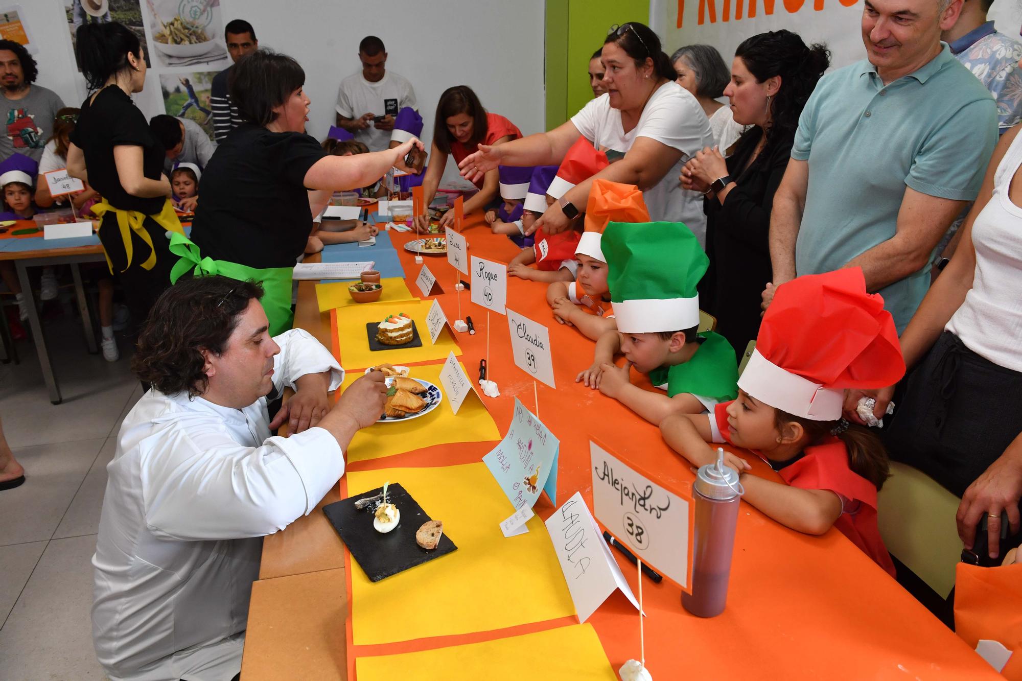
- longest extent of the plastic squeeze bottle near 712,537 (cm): 22.0
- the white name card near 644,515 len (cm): 22.7
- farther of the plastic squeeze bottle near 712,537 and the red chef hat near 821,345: red chef hat
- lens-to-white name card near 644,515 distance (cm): 101.6
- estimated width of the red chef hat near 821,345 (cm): 24.9
